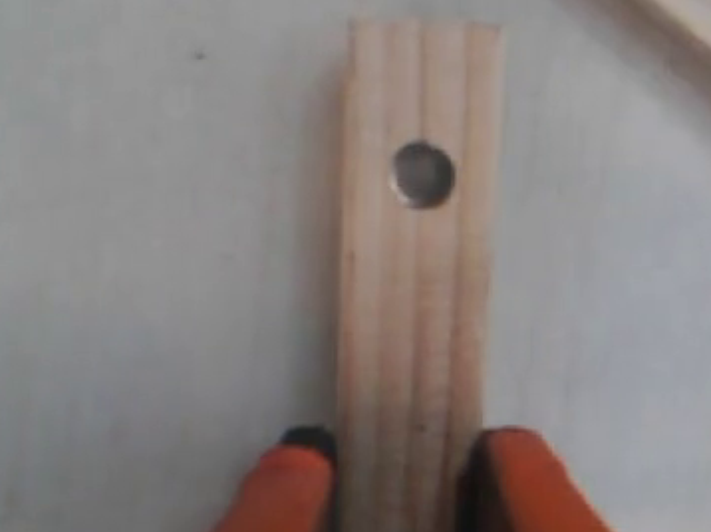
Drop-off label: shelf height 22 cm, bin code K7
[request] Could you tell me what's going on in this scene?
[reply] A pale wooden strip with a round hole near one end lies between two orange and black gripper fingers. The surface behind it is plain and greyish, and part of another pale piece shows in the top right corner. The picture is a bit blurry.
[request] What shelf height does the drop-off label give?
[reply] 22 cm
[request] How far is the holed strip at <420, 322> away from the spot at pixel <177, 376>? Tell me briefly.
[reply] Roughly 39 millimeters in a straight line.
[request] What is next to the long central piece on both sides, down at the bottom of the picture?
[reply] Fingers
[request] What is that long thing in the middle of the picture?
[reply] It is a pale strip of wood with a round hole near its top end.
